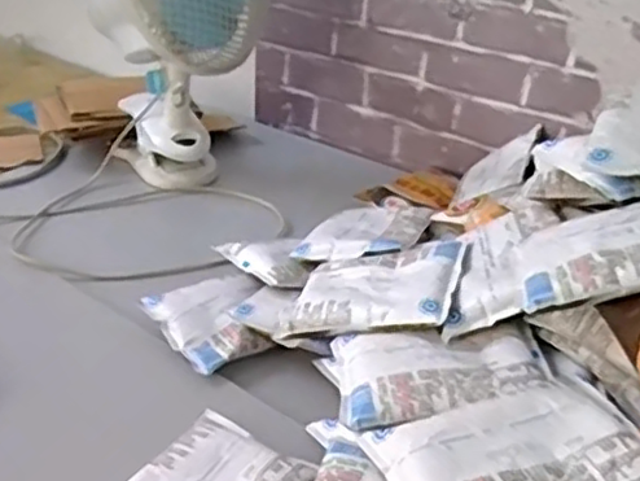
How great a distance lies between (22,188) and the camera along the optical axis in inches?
32.87

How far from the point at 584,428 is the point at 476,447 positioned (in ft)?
0.183

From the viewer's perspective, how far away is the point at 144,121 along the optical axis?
0.857 meters

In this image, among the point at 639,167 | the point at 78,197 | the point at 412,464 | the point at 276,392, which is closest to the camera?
the point at 412,464

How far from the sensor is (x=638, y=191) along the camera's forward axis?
0.504m

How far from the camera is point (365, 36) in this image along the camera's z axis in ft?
2.863

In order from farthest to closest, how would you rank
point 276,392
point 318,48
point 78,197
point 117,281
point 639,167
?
1. point 318,48
2. point 78,197
3. point 117,281
4. point 276,392
5. point 639,167

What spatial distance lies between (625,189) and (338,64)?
0.469 m

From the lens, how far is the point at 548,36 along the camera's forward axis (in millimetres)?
751

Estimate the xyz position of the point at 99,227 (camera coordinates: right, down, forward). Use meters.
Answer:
(-0.223, -0.013, 0.776)

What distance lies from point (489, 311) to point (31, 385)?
12.76 inches

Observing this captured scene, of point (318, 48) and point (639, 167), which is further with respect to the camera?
point (318, 48)

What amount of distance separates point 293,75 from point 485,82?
0.245 metres

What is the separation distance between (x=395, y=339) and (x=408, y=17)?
1.425 feet

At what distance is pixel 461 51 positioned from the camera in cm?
80.9

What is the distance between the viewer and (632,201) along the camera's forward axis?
50.1 centimetres

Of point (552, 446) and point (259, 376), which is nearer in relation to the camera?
point (552, 446)

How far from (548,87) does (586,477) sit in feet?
1.540

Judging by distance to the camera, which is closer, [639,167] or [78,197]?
[639,167]

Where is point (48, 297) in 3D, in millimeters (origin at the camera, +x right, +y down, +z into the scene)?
(-232, 49, 654)

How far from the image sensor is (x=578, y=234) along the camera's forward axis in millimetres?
491

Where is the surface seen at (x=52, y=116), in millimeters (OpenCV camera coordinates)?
(-305, -142, 866)

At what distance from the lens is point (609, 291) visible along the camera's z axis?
44.7cm
